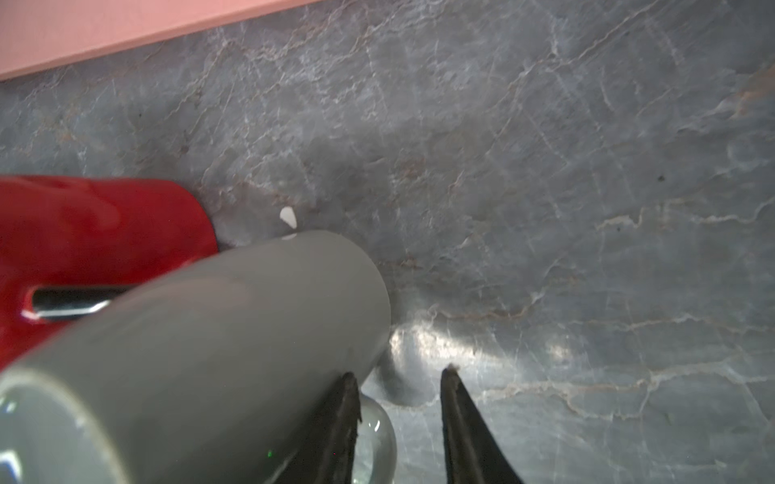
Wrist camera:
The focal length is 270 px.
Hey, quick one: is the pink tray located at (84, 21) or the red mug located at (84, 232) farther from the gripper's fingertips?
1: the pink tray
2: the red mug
1: the pink tray
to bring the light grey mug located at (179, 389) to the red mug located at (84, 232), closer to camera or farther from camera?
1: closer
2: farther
2: farther
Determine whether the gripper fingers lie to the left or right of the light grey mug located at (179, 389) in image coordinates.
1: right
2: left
1: right
